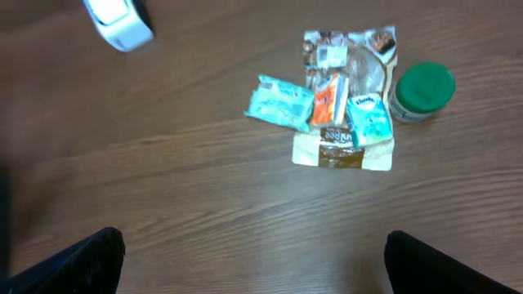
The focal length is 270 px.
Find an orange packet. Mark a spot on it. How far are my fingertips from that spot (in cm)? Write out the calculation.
Where the fingertips would meet: pixel (258, 243), depth ≈ 9.5 cm
Orange packet: pixel (331, 91), depth ≈ 38.5 cm
Forward = object depth − fingertip depth = 38.5 − 9.5 = 29.0 cm
Right of the fingertips ≈ 10.5 cm
Down from the fingertips ≈ -11.5 cm
Straight-line distance = √(forward² + right² + down²) = √(29.0² + 10.5² + (-11.5)²) = 32.9 cm
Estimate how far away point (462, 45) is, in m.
0.414
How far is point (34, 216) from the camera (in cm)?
58.3
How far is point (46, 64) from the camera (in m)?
0.647
